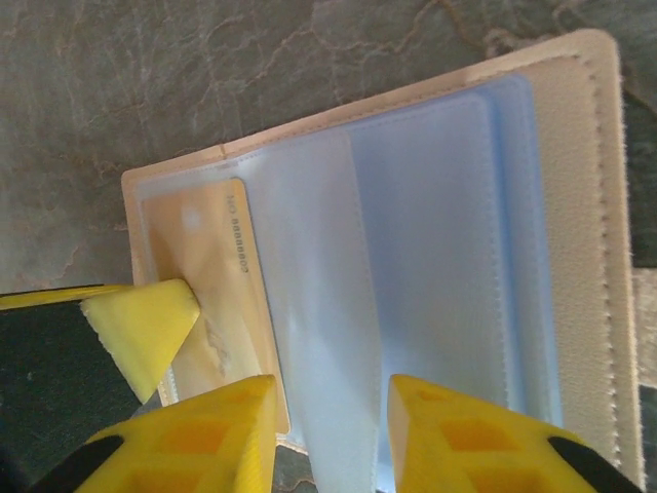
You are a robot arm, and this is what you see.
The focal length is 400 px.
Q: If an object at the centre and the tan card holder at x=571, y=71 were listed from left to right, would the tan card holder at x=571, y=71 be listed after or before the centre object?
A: After
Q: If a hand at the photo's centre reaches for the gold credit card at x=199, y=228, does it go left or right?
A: Left
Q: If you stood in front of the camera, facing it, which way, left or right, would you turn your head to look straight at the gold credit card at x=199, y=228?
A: Right
